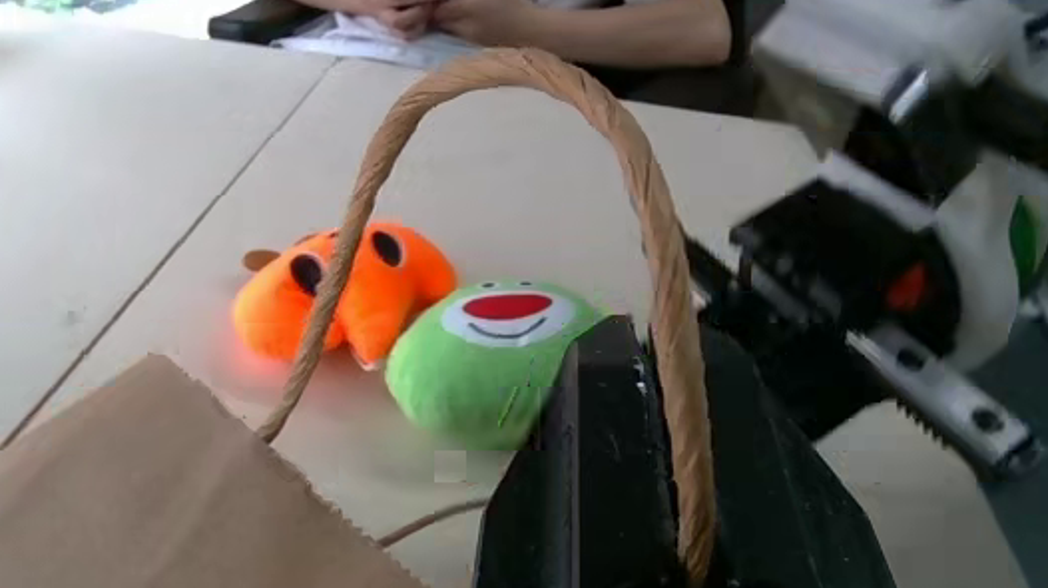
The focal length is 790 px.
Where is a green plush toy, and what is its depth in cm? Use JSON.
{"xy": [471, 371], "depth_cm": 30.6}
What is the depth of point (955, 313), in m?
0.198
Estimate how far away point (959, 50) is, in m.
0.161
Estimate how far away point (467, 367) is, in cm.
30.6
